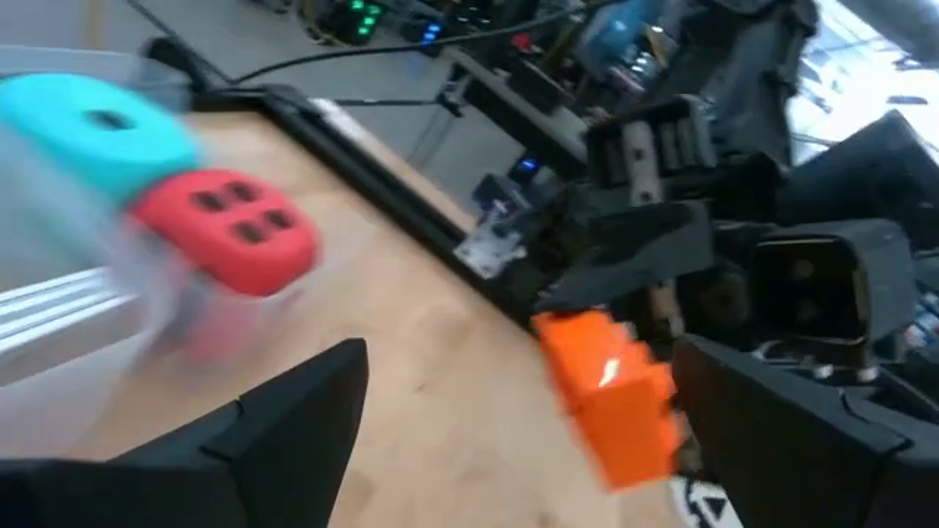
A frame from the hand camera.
<question>Let me know whether the red die @ x=220, y=213 exceeds 32 mm in width. Reply YES or NO.</question>
<answer>YES</answer>
<question>Work out how far the red die @ x=220, y=213 is from the cyan dotted die @ x=112, y=138.</question>
<answer>Approx. 63 mm</answer>
